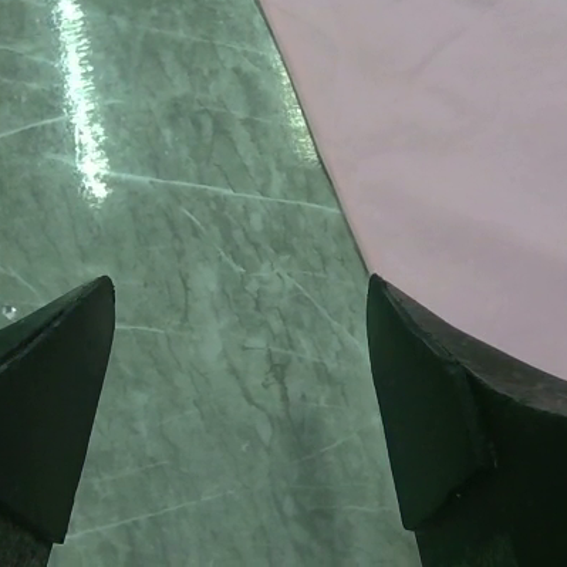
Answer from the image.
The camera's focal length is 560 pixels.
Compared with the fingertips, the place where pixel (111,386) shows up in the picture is lower.
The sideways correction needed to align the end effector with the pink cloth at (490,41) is 0.127 m right.
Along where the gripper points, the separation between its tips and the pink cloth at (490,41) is 0.180 m.
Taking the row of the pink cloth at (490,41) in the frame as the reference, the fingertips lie below it.
